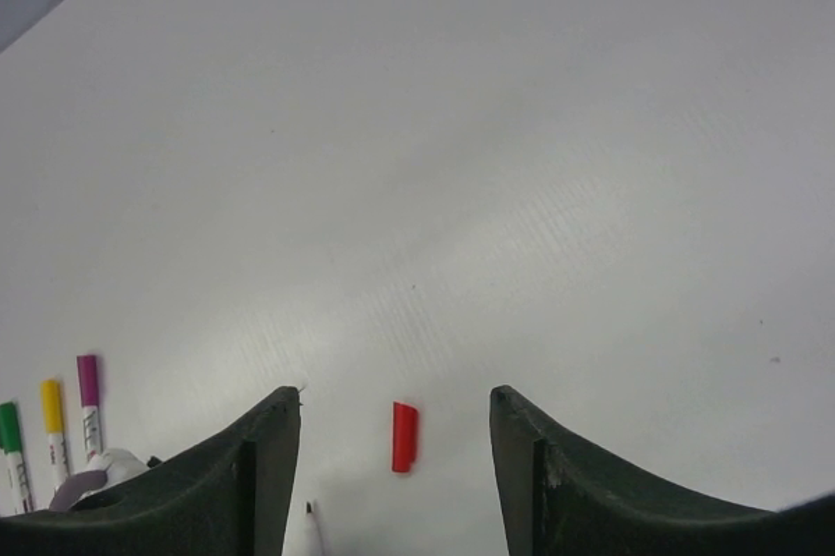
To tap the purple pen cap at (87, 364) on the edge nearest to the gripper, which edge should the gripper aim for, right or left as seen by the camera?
right
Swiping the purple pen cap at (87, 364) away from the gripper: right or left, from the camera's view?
left
